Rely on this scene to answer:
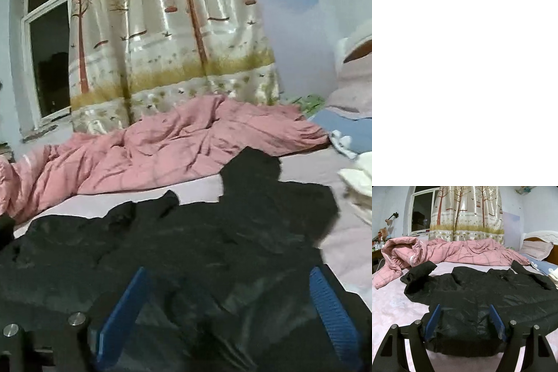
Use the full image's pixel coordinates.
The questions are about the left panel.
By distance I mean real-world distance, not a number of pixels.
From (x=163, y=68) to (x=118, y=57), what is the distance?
291mm

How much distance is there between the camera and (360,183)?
300 mm

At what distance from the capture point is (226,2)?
44.77 inches

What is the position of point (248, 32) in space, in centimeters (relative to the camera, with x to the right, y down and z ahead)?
(30.9, -85.1, 118.7)

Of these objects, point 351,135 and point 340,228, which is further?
point 351,135

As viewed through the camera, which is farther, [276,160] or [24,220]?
[24,220]

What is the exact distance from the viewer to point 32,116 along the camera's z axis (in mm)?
1739

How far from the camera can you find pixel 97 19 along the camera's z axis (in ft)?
3.816

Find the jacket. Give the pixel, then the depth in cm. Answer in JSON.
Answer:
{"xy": [188, 251], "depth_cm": 32.9}

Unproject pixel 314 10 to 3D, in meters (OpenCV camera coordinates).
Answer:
(0.718, -1.090, 1.131)

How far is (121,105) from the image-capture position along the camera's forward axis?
1.370 m

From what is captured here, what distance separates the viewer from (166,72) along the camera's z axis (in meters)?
1.263

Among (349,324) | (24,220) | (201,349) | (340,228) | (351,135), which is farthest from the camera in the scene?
(24,220)

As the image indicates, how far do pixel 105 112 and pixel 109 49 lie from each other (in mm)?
362

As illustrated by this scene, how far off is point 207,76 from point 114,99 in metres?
0.529

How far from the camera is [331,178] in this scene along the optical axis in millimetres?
475

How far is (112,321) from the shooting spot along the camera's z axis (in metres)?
0.074

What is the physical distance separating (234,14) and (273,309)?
4.762 ft
